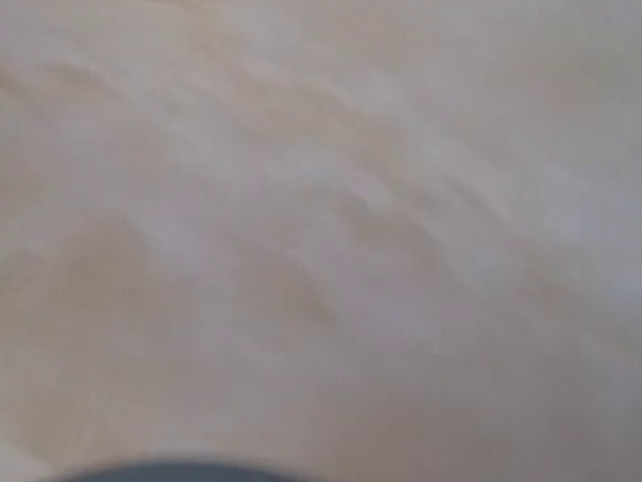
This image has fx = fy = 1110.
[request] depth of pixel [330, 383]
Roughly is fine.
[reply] About 19 cm
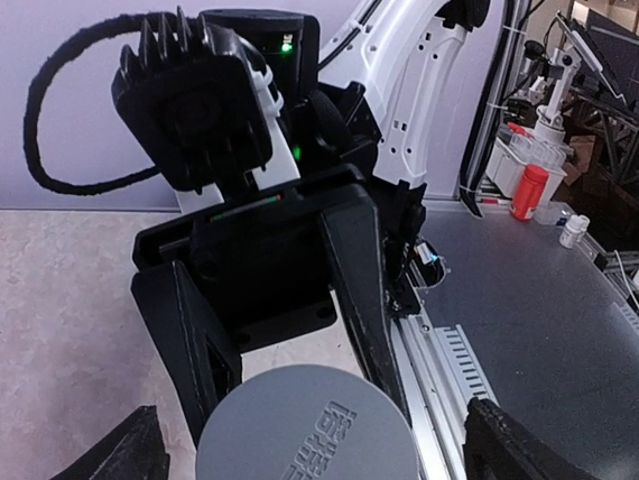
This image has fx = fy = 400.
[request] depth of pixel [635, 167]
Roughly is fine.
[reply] About 263 cm
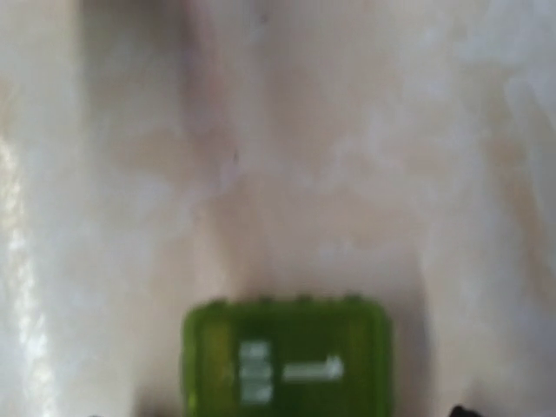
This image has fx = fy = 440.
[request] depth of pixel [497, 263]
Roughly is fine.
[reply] About 11 cm
